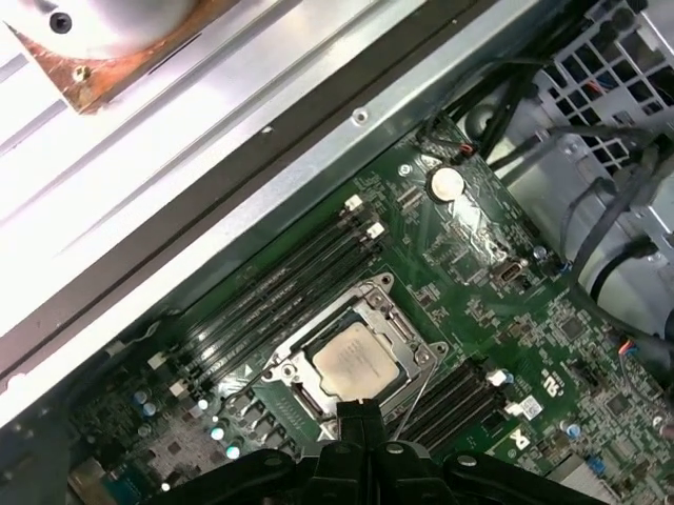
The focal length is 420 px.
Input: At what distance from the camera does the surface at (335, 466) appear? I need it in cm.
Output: Maybe 10.1 centimeters.
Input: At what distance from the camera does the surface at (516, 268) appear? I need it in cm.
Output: Maybe 25.0 centimeters.
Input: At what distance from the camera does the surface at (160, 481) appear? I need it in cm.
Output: Maybe 25.7 centimeters.
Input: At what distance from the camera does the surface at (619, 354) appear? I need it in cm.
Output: Maybe 25.0 centimeters.
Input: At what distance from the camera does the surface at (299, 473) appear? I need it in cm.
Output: Maybe 10.5 centimeters.
